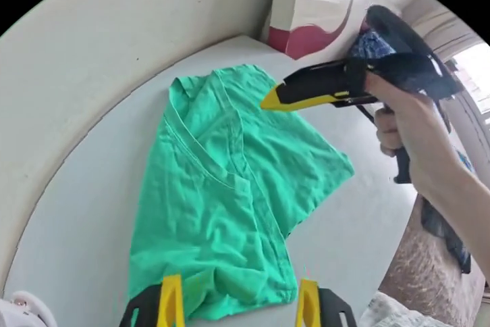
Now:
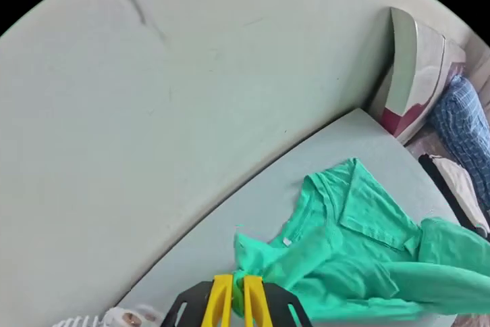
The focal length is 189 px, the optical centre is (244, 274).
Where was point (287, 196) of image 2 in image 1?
[134, 120]
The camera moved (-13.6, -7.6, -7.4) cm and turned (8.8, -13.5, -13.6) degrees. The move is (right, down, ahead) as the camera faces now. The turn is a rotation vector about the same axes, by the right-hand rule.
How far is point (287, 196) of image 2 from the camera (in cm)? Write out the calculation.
Match in image 1: (134, 120)
Lens distortion: too large to triangulate
Depth ≈ 33.2 cm
